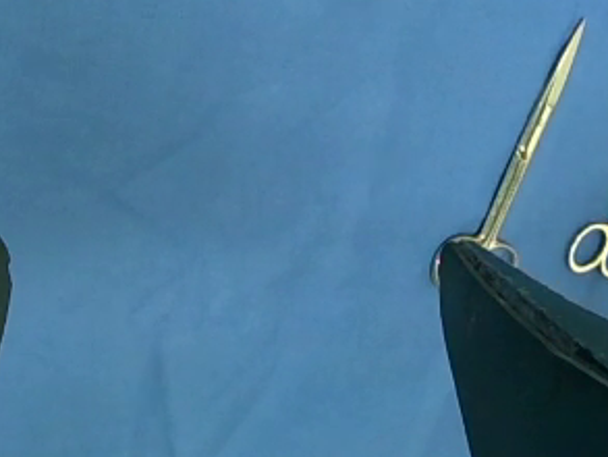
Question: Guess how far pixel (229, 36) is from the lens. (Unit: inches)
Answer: About 11.3 in from the camera.

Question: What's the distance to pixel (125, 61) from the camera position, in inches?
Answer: It's about 10.7 in away.

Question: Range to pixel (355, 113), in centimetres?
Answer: Somewhere near 32.7 cm.

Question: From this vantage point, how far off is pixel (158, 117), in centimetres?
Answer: It's 28.8 cm away.

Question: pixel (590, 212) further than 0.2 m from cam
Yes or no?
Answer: yes

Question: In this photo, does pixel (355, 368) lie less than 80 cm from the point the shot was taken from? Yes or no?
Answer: yes

